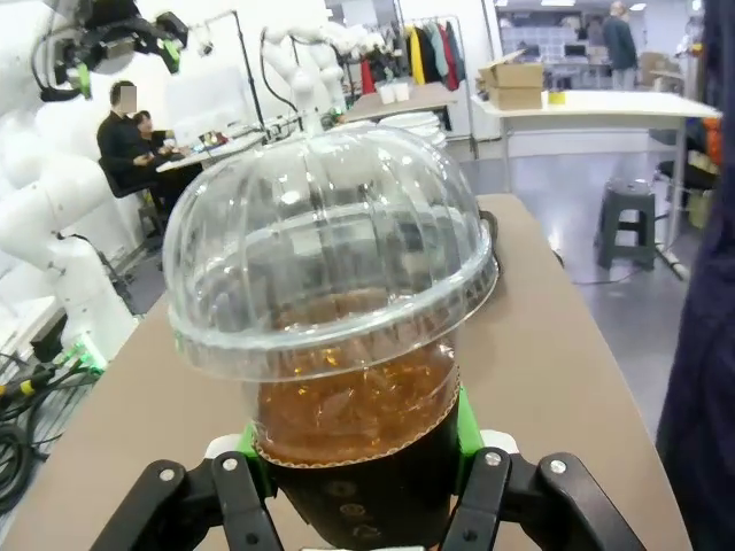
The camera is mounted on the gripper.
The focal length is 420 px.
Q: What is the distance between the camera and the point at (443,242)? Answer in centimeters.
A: 8.8 centimeters
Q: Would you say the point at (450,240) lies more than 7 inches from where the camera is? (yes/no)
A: no
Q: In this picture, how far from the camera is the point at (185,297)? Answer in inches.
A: 3.4 inches
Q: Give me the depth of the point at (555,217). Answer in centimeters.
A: 253.2 centimeters
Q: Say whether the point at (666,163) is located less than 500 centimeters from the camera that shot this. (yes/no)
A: yes
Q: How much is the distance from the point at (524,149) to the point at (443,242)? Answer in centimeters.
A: 440.8 centimeters
